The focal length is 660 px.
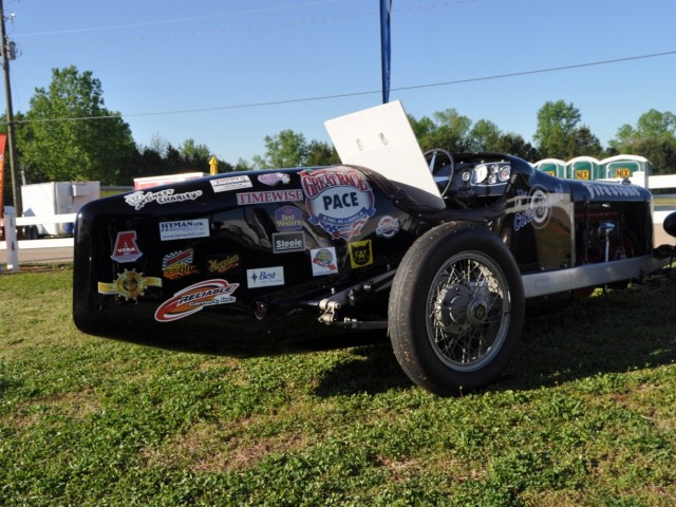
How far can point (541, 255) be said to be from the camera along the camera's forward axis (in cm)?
459

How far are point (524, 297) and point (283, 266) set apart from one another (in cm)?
144

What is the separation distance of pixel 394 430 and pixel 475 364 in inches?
30.2

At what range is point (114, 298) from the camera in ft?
10.9

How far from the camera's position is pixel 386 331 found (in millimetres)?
3799

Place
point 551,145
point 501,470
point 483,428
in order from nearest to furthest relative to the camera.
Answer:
1. point 501,470
2. point 483,428
3. point 551,145

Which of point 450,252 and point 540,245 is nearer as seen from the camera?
point 450,252

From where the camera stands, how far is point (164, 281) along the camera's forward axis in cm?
335

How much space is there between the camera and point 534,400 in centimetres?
338

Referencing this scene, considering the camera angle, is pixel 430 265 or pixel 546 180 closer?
pixel 430 265

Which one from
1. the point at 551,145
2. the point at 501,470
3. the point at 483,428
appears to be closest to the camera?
the point at 501,470

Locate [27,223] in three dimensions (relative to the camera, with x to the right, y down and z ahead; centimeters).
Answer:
(-676, -66, 1475)

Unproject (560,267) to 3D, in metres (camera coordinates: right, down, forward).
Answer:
(1.63, 0.10, 4.73)

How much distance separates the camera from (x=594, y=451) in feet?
8.89

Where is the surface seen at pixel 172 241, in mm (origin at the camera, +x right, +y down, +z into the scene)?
(-826, -61, 3344)

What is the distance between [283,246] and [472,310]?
109 centimetres

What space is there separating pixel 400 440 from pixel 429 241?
1065 mm

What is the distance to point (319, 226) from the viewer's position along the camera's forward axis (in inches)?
143

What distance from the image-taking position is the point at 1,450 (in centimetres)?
322

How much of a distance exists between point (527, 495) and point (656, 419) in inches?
40.9

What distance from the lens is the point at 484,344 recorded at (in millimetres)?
3789

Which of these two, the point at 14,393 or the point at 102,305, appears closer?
the point at 102,305

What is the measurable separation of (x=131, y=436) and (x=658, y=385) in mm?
2785
